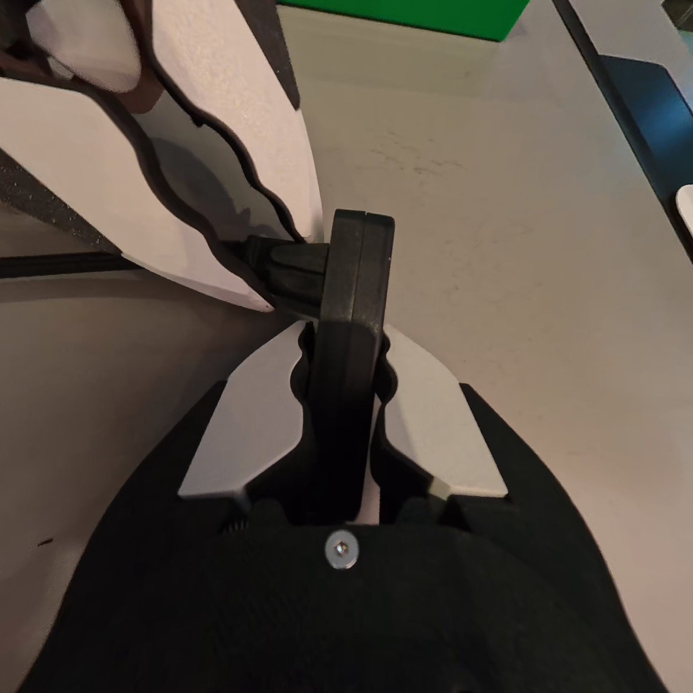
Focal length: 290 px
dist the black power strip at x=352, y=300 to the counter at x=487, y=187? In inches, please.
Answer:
Around 6.9 inches, point to point.
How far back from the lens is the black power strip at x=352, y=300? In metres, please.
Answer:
Depth: 0.107 metres.
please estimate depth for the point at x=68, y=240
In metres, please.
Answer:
0.143 metres or so.
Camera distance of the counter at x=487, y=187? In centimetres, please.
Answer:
Close to 21.3 centimetres.
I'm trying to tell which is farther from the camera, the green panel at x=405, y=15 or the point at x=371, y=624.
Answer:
Probably the green panel at x=405, y=15.
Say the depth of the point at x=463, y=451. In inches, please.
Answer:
It's about 2.8 inches away.
